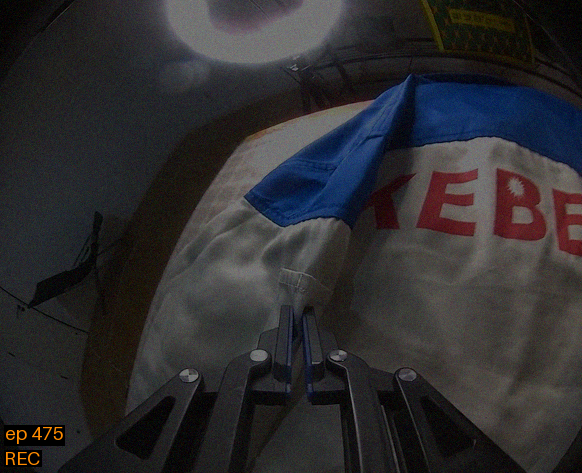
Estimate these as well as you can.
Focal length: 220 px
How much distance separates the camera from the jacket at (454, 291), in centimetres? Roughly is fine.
Approx. 10 centimetres.
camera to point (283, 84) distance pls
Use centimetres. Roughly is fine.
Approx. 122 centimetres.
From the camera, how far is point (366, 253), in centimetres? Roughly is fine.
Approx. 14 centimetres.
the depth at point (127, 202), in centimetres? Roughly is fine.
Approx. 177 centimetres.
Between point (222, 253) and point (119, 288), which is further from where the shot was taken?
Point (119, 288).
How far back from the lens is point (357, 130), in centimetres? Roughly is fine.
Approx. 18 centimetres.
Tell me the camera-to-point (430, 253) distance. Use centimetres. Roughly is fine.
Approx. 12 centimetres.
